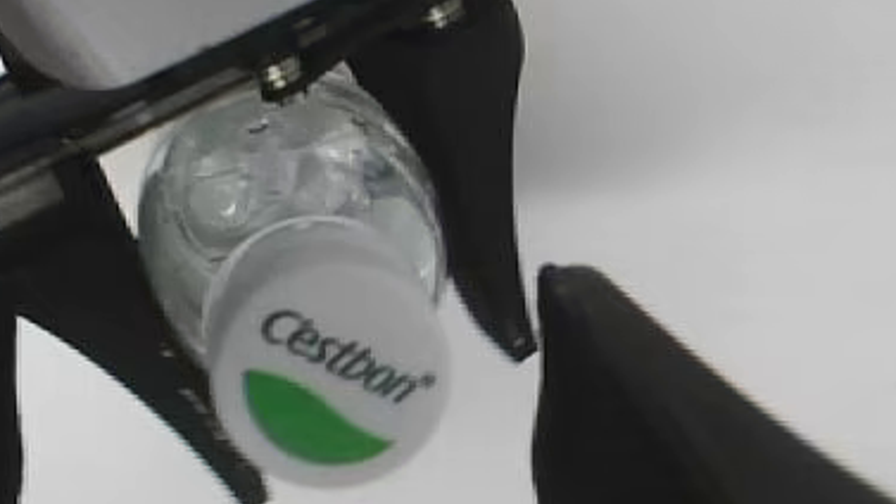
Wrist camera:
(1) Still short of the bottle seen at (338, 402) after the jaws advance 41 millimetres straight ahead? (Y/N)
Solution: N
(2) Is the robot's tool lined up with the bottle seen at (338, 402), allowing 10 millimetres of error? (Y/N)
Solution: N
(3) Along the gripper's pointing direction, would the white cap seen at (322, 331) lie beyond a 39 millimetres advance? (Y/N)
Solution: N
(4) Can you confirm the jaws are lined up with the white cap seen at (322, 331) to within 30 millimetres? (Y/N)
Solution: Y
